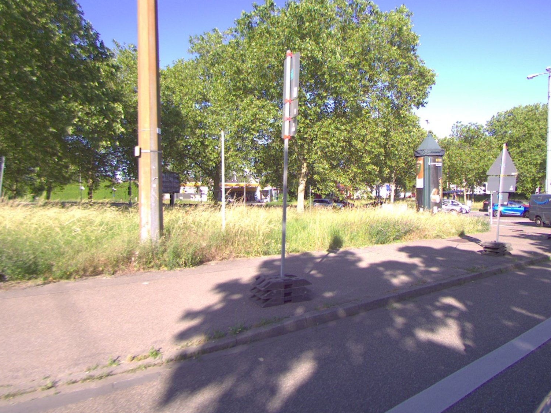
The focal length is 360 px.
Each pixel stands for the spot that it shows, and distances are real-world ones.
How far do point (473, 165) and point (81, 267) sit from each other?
212 feet

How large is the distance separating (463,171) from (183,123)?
55274 millimetres

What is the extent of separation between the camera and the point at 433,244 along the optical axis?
11.1m

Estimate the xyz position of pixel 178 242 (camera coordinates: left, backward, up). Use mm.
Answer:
(2086, -7865, -745)

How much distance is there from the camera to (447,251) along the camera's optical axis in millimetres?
9897

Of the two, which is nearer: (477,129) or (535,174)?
(477,129)

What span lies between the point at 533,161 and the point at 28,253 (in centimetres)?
8361

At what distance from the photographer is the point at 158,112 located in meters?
7.76

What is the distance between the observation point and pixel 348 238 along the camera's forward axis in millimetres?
11096

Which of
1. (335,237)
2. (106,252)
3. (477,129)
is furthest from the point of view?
(477,129)

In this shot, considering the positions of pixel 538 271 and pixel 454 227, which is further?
pixel 454 227

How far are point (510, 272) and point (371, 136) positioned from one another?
19.5 m

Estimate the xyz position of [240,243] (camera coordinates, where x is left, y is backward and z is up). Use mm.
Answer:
(833, -8758, -848)

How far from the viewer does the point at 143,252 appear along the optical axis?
7026 mm

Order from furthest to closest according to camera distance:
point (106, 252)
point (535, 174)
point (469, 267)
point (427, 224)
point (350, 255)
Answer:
point (535, 174) → point (427, 224) → point (350, 255) → point (469, 267) → point (106, 252)

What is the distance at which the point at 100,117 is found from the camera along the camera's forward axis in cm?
1643

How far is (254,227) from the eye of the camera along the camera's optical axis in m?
9.11

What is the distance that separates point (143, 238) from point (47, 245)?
1.68 metres

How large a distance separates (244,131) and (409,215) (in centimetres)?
1856

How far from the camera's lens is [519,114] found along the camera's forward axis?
243ft

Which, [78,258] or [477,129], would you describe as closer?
[78,258]

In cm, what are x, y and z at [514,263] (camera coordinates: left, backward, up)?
(-564, -855, -130)

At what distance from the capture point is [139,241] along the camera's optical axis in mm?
7190
